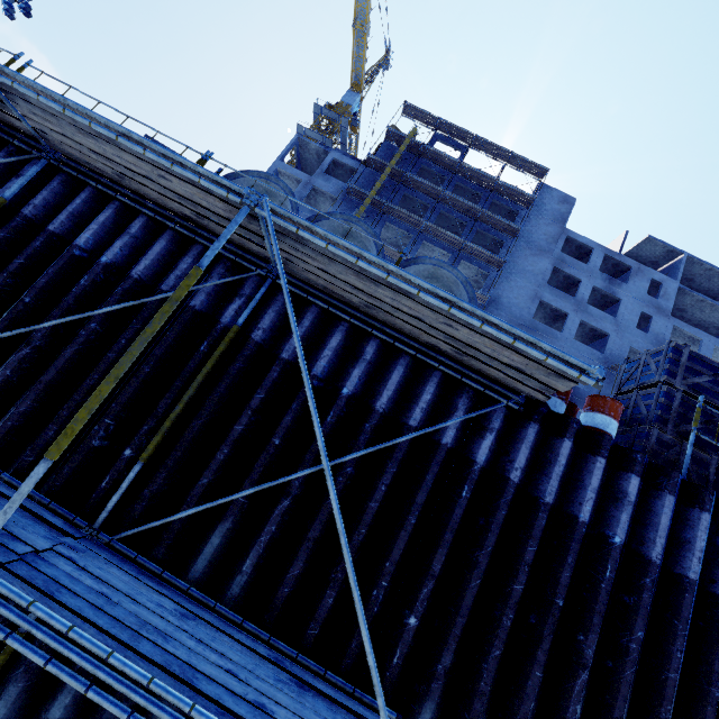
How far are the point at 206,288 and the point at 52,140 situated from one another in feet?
10.1

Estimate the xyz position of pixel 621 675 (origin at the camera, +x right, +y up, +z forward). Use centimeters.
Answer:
(307, -370, 420)

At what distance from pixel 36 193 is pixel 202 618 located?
21.5 feet

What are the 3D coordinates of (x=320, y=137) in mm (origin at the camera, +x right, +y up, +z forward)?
(-5303, 30358, 49188)

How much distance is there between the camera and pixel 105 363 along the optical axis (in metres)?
4.79

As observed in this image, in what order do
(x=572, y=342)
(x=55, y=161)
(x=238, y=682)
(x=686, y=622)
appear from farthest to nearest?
1. (x=572, y=342)
2. (x=55, y=161)
3. (x=686, y=622)
4. (x=238, y=682)

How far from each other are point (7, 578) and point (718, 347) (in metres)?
46.8

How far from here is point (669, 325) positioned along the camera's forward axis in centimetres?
3319

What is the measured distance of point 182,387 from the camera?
4789mm

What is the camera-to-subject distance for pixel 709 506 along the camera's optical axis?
15.9ft

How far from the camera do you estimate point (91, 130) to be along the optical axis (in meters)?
4.39

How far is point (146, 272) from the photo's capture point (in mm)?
5254

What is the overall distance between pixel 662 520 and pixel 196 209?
7.46 meters

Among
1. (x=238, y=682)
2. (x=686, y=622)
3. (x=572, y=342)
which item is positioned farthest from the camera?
(x=572, y=342)

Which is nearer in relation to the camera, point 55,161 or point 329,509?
point 329,509

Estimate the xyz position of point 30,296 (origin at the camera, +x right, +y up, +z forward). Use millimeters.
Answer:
(-4552, 879, 4980)

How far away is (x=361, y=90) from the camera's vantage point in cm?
5375

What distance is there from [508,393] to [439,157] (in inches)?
1466

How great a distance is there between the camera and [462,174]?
35906mm

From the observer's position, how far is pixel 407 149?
36625 millimetres

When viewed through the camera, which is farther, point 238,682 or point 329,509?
point 329,509

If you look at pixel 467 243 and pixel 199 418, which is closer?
pixel 199 418

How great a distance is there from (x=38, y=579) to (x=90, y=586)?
0.42m
